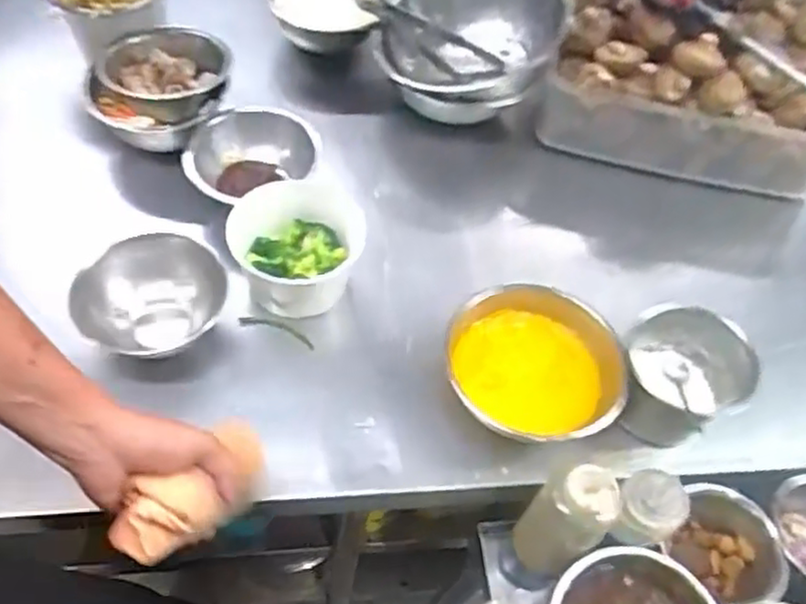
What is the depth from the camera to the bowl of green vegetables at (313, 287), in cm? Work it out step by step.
Edge pixels: (224, 237), (366, 237)
True size across the view ≈ 15.5 cm
Size in pixels = 366 − 224 = 142 px
Focal length ≈ 710 px
Distance from the camera = focal length × true size / size in pixels = 710 × 15.5 / 142 = 77.5 cm
